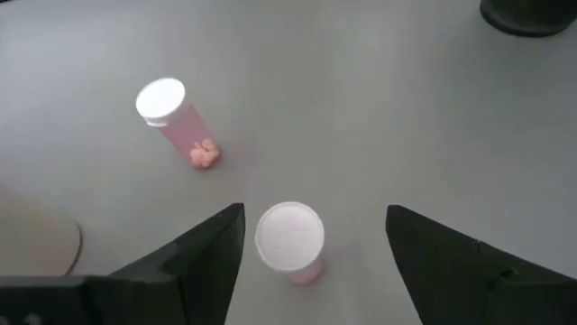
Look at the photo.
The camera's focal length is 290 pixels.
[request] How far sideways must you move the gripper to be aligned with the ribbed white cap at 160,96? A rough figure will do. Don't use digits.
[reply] seventy-five millimetres to the left
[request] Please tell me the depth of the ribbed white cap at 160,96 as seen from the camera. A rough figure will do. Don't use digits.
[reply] one hundred forty-five millimetres
